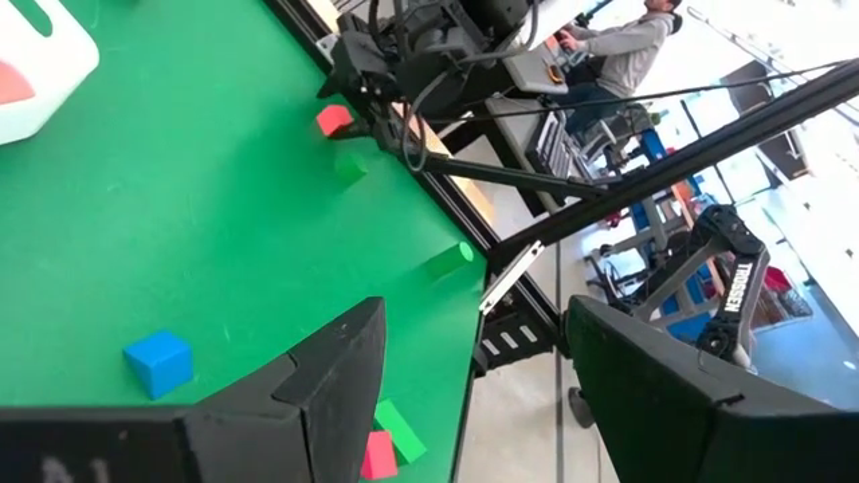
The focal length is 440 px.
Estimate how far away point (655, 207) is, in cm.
399.8
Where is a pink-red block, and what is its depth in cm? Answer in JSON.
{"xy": [380, 458], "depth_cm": 38.4}
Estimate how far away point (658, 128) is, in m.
4.309
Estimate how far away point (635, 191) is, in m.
0.633
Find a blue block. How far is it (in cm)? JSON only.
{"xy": [159, 354], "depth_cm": 29.0}
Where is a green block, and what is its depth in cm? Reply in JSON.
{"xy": [389, 421], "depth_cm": 42.2}
